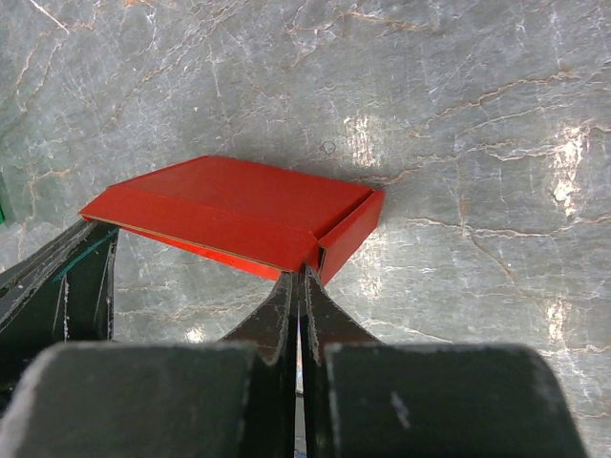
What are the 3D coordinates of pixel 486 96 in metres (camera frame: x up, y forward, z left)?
(0.063, 0.177, -0.087)

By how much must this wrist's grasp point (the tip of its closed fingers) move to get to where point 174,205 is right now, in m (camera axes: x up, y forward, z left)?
(0.030, 0.031, 0.060)

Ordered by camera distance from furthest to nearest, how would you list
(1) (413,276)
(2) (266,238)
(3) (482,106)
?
(1) (413,276), (3) (482,106), (2) (266,238)

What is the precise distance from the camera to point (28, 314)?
0.177 m

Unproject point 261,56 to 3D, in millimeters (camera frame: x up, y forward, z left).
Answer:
(104, 224, 26)

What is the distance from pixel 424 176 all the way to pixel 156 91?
199 millimetres

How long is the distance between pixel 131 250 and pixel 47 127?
140mm

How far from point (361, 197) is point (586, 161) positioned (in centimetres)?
10.3

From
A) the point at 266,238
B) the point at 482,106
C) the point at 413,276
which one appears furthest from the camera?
the point at 413,276

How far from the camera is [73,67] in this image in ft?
0.991

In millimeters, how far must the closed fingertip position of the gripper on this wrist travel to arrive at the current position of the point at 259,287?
136

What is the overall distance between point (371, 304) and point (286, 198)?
0.314 feet

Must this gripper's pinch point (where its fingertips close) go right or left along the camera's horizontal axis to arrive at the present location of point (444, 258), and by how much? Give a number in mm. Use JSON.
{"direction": "right", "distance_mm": 81}

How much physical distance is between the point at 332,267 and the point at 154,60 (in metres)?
0.204

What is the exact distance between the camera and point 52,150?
1.144 ft

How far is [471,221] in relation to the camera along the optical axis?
0.197m

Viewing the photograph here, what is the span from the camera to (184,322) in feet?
1.085

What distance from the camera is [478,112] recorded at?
7.09 inches

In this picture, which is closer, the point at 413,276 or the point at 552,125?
the point at 552,125

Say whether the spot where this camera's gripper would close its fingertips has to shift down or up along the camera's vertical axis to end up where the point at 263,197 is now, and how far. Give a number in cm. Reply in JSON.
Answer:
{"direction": "up", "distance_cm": 3.5}

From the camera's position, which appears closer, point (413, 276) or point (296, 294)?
point (296, 294)

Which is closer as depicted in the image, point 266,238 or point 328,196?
point 266,238

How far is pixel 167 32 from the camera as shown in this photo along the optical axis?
0.822 ft

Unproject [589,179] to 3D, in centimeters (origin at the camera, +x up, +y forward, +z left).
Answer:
(2.3, 16.8, -13.0)

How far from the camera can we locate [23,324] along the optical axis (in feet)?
0.578

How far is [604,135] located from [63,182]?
41.2 centimetres

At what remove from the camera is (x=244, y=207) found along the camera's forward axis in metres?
0.176
